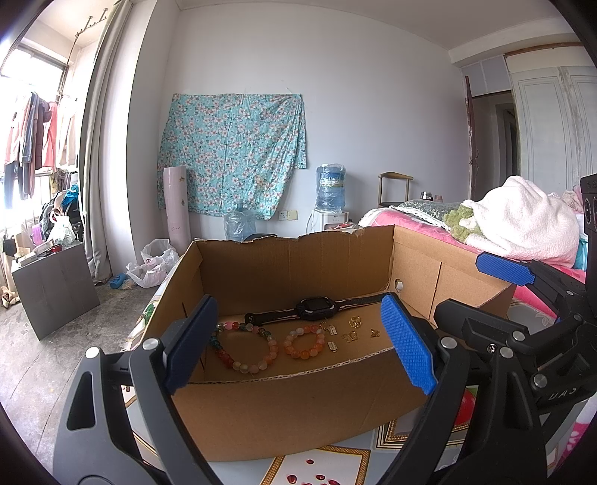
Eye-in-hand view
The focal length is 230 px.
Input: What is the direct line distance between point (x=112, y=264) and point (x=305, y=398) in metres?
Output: 1.93 m
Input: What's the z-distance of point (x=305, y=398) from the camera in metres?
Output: 0.10 m
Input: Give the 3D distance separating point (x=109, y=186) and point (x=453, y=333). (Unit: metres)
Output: 1.86 m
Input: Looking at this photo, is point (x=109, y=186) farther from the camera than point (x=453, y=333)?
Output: Yes
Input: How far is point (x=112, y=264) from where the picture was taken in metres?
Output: 1.33 m
